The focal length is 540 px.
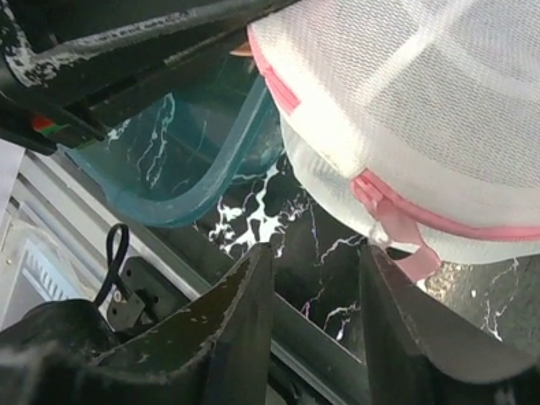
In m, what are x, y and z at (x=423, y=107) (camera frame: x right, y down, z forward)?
(0.040, -0.025, 0.135)

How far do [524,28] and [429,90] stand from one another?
3.1cm

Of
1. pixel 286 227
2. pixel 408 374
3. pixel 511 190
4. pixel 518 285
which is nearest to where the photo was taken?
pixel 408 374

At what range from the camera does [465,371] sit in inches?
2.50

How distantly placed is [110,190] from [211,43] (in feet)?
0.84

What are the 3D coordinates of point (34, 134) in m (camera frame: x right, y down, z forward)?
(-0.061, -0.018, 0.144)

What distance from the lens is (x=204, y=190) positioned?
0.32 metres

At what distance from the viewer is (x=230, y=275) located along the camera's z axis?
4.79 inches

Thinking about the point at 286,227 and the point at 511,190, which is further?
the point at 286,227

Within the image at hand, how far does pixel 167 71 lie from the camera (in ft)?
0.47

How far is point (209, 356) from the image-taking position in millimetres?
77

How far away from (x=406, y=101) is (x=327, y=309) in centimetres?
24.9

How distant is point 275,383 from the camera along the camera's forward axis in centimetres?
38.1

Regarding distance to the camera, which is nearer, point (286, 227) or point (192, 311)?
point (192, 311)

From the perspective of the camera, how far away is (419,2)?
0.13m

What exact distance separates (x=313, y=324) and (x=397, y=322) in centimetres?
28.8

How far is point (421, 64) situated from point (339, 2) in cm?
2.7

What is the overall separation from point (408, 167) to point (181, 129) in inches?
13.21

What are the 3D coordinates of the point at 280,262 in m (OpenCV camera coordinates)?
(0.008, 0.043, 0.389)

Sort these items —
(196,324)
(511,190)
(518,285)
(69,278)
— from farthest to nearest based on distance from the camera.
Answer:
(69,278), (518,285), (511,190), (196,324)

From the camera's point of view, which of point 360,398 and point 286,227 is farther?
point 286,227

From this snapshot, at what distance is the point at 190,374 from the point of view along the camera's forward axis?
65 mm

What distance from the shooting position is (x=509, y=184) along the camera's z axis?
13.9 centimetres
